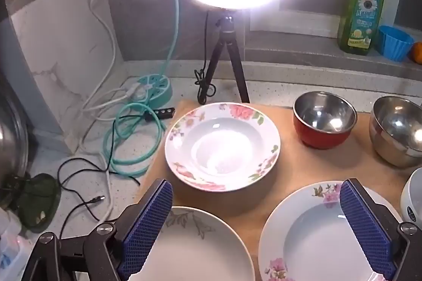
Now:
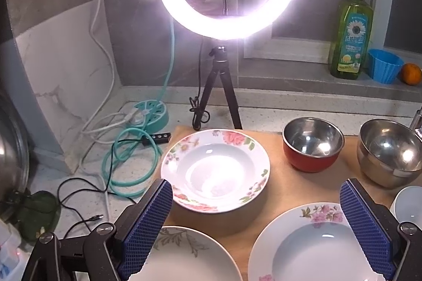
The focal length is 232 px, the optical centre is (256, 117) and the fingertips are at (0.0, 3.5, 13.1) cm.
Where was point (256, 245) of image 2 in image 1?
[267, 226]
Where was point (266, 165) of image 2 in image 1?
[276, 141]
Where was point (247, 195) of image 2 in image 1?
[257, 172]
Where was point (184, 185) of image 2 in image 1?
[190, 162]
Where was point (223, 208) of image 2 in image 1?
[231, 187]
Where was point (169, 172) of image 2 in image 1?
[174, 148]
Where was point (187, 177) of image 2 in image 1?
[193, 154]
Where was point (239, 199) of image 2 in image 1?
[248, 177]
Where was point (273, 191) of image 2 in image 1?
[284, 168]
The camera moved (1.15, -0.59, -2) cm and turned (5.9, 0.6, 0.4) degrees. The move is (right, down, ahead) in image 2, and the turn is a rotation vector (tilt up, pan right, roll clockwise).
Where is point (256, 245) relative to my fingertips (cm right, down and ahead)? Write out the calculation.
In image 1: (267, 226)
Lens distortion: too large to triangulate
Depth ≈ 26.2 cm
Right of the camera ≈ 0.1 cm
Down from the camera ≈ 16.3 cm
Offset = (right, down, depth) - fingertips = (0.1, 16.3, 26.2) - (0.0, 3.5, 13.1) = (0.1, 12.8, 13.1) cm
Between the fingers? no
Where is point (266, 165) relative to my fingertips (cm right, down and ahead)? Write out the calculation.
In image 1: (276, 141)
Lens distortion: small
Corrected for the turn = (276, 141) rotated by (-5.9, -0.6, -0.4) degrees = (274, 165)
Shift in x = 274 - 266 = 8 px, too small to triangulate
Depth ≈ 36.7 cm
Right of the camera ≈ 1.7 cm
Down from the camera ≈ 7.8 cm
Offset = (right, down, depth) - fingertips = (1.7, 7.8, 36.7) - (0.0, 3.5, 13.1) = (1.7, 4.3, 23.6) cm
Between the fingers? no
